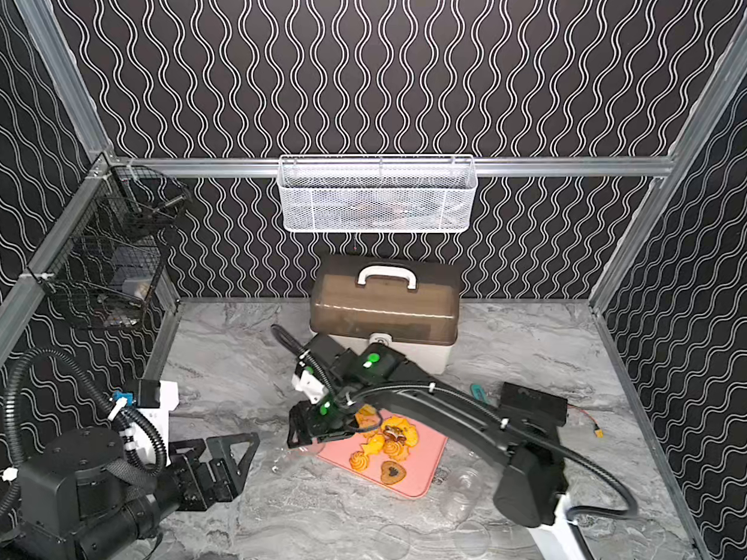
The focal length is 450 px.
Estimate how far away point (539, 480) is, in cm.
50.8
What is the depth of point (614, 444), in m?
0.964
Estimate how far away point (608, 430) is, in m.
0.978
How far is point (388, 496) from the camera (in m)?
0.889
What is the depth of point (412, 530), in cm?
84.8
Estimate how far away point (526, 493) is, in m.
0.504
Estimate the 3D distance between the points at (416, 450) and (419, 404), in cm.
39.9
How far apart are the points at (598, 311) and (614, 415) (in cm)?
37.3
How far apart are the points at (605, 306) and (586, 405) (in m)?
0.371
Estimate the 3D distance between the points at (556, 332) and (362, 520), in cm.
69.8
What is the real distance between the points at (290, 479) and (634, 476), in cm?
70.6
